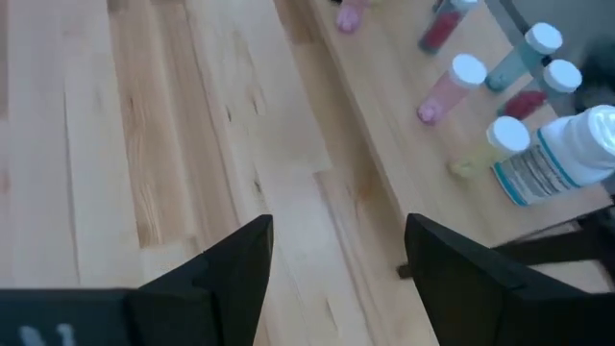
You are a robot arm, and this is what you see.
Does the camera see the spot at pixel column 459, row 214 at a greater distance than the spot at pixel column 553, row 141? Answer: Yes.
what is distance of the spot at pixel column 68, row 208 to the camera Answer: 9.7 in.
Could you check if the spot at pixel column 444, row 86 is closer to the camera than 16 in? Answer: Yes.
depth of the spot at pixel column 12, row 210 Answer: 9.5 in.
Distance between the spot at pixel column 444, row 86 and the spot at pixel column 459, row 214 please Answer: 4.0 in.
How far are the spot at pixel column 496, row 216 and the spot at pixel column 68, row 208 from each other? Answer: 13.6 in.
